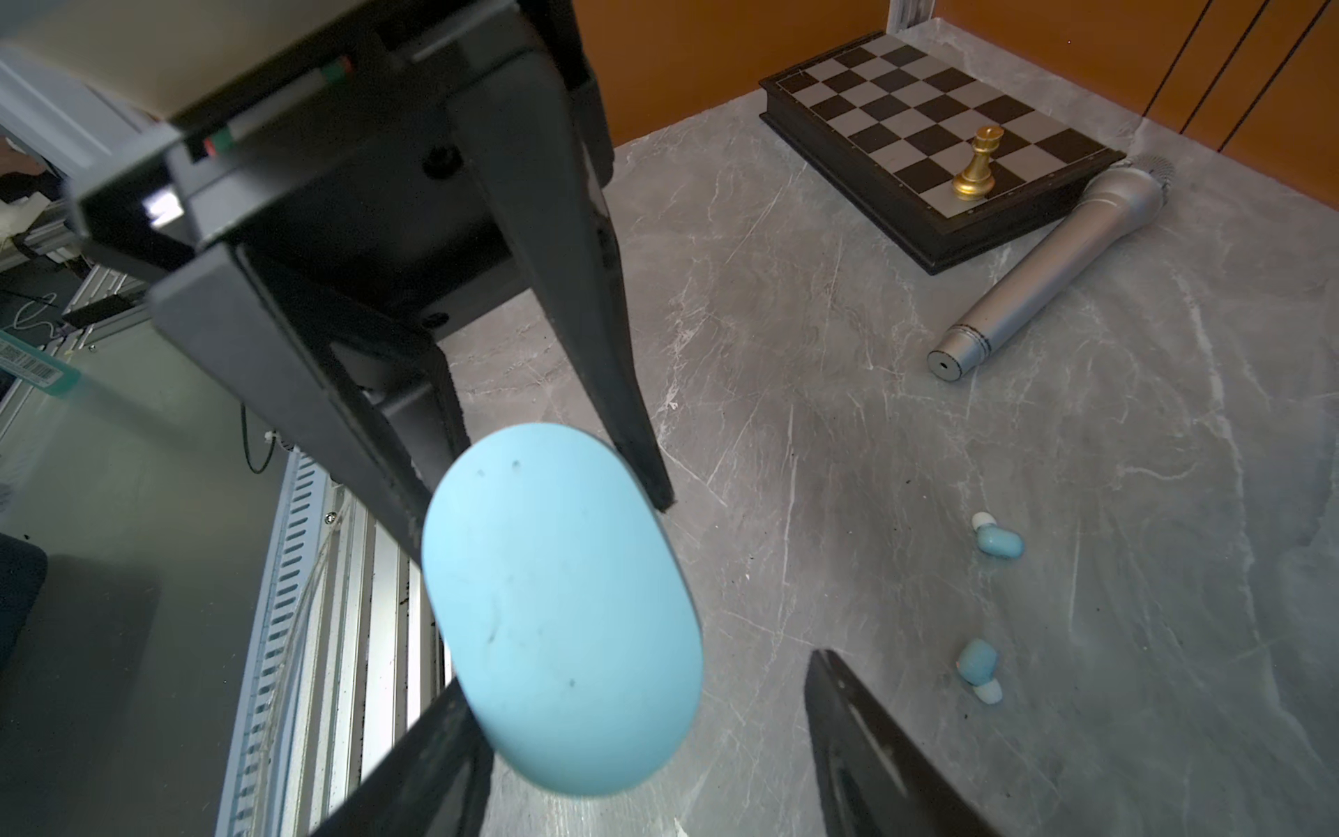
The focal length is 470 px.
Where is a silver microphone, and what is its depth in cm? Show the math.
Pixel: (1050, 253)
Endpoints: (927, 365), (1153, 173)
Span in the image = sqrt((1153 - 927)^2 + (365 - 173)^2) = 297 px
Physical span: about 21.1 cm
Distance = focal length * physical span / span in the image = 470 * 21.1 / 297 = 33.4 cm
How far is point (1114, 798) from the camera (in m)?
0.212
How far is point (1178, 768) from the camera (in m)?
0.213
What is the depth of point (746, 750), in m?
0.249
